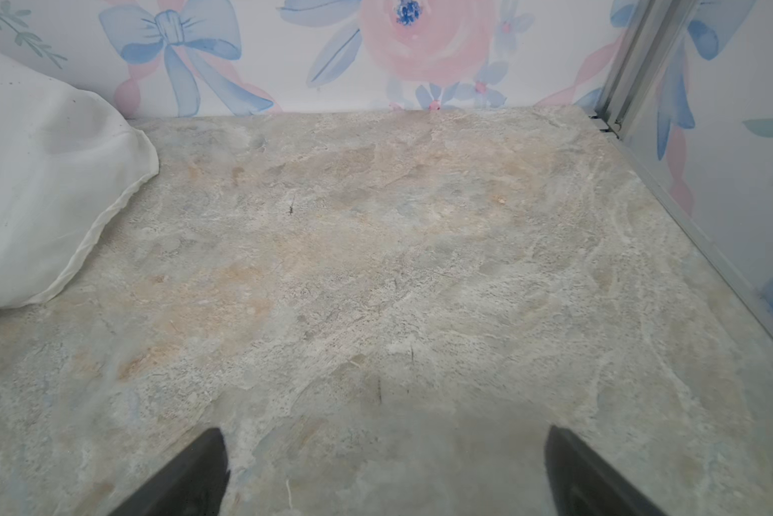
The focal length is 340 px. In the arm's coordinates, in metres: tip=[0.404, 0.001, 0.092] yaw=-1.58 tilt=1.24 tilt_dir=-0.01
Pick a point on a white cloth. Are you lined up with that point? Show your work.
White cloth: pixel (39, 159)
Where the gripper would land if it went straight down: (388, 505)
Error right in the image: about -0.249 m
Error up in the image: about 0.189 m
Image right, in the arm's axes = (cos(yaw), sin(yaw)) = (cos(-1.58), sin(-1.58)) = (-0.009, -1.000)
Image up, in the arm's axes = (-sin(yaw), cos(yaw)) = (1.000, -0.009)
Move = error right * image right + error up * image up = -0.249 * (-0.009, -1.000) + 0.189 * (1.000, -0.009) = (0.191, 0.247) m
Target = tip + move = (0.404, 0.001) + (0.191, 0.247) = (0.595, 0.248) m
Length of the move = sqrt(0.191^2 + 0.247^2) = 0.312 m
Lined up (within 0.02 m)? 0.312 >= 0.02, so no
